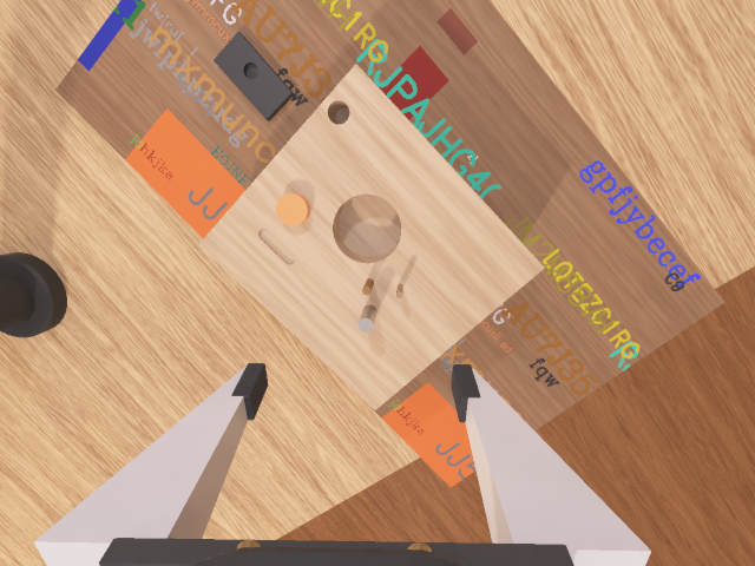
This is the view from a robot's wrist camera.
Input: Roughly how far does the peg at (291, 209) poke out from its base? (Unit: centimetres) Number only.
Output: 1
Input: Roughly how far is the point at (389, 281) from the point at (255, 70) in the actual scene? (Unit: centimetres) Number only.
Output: 23
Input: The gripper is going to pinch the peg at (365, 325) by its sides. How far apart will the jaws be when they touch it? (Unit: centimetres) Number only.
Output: 1
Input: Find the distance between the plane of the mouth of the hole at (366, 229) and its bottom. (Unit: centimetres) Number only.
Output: 3
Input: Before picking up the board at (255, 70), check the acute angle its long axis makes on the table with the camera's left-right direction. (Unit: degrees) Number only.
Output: 48
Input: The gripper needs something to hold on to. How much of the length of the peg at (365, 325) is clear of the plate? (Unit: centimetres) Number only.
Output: 3
